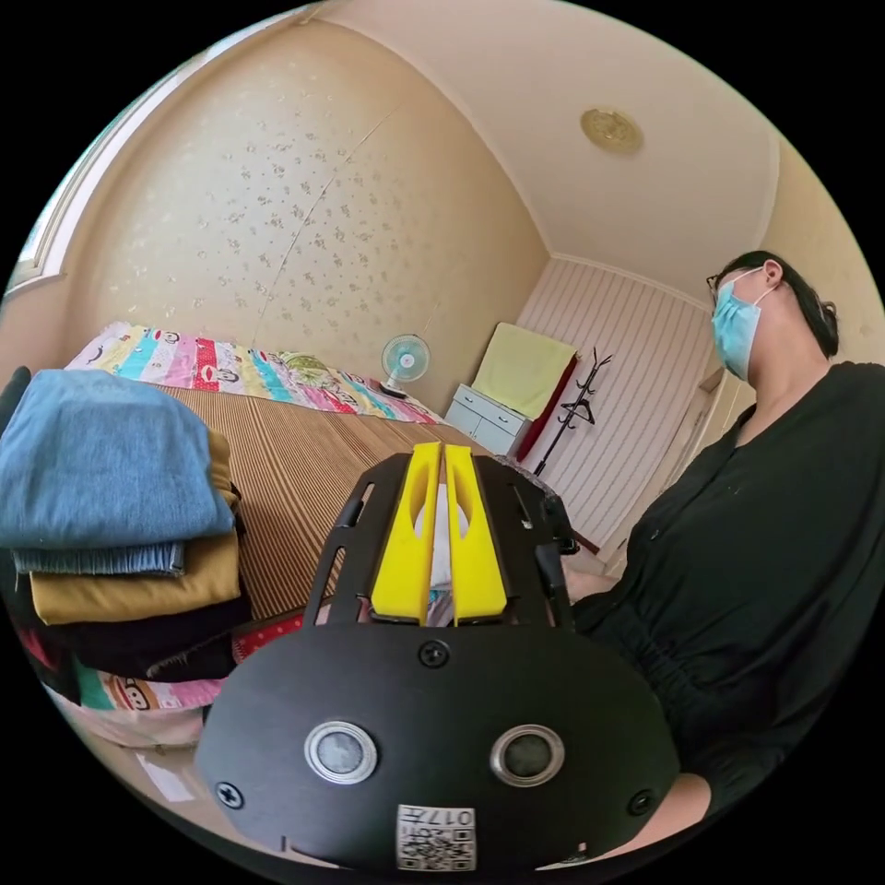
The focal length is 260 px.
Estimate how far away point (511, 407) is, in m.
2.926
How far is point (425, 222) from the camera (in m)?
1.600
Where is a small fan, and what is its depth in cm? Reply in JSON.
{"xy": [407, 358], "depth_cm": 192.9}
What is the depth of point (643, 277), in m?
2.204
